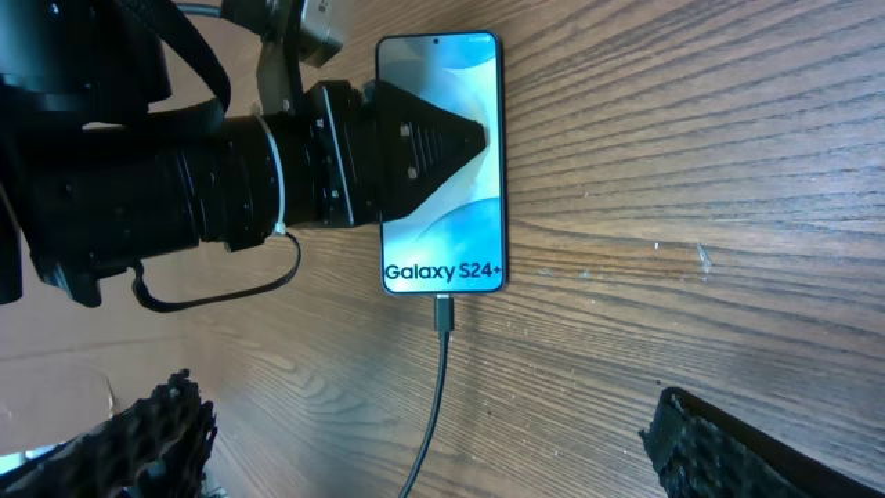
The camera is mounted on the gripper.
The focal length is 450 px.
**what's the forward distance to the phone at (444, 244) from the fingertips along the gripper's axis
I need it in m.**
0.181m.

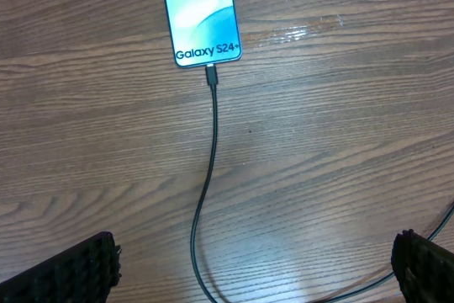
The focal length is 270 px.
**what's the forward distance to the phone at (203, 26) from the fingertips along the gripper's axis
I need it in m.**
0.256m.

